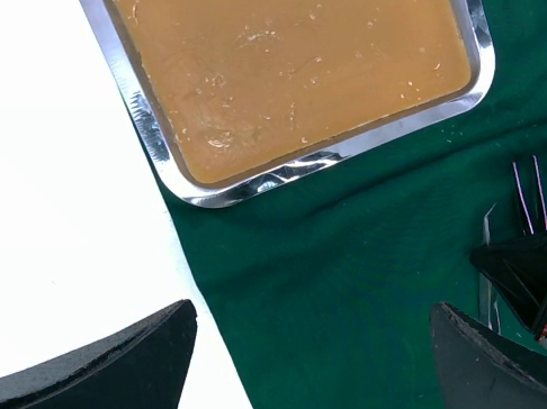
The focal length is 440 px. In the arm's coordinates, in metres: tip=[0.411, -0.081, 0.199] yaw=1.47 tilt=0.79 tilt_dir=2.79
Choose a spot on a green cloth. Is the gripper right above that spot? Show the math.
Green cloth: at (322, 274)
Where the gripper would land: (266, 255)
Offset right in the image ≈ 0.042 m
Offset up in the image ≈ -0.017 m
Image right, in the arm's axes = (cos(yaw), sin(yaw)) = (cos(1.47), sin(1.47)) = (0.101, 0.995)
Image up, in the arm's axes = (-sin(yaw), cos(yaw)) = (-0.995, 0.101)
Move = offset right × image right + offset up × image up = 0.042 × (0.101, 0.995) + (-0.017) × (-0.995, 0.101) = (0.021, 0.040) m
New position = tip + move = (0.411, -0.081) + (0.021, 0.040) = (0.432, -0.041) m
Length of the move = √(0.021² + 0.040²) = 0.045 m
Lined up (within 0.02 m)? 0.045 ≥ 0.02, so no
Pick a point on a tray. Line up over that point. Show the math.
Tray: at (157, 134)
Where the gripper would land: (266, 255)
Offset right in the image ≈ -0.070 m
Offset up in the image ≈ 0.079 m
Image right, in the arm's axes = (cos(yaw), sin(yaw)) = (cos(1.47), sin(1.47)) = (0.101, 0.995)
Image up, in the arm's axes = (-sin(yaw), cos(yaw)) = (-0.995, 0.101)
Move = offset right × image right + offset up × image up = -0.070 × (0.101, 0.995) + 0.079 × (-0.995, 0.101) = (-0.086, -0.062) m
New position = tip + move = (0.411, -0.081) + (-0.086, -0.062) = (0.325, -0.143) m
Length of the move = √((-0.086)² + (-0.062)²) = 0.106 m
Lined up already (within 0.02 m)? 0.106 ≥ 0.02, so no
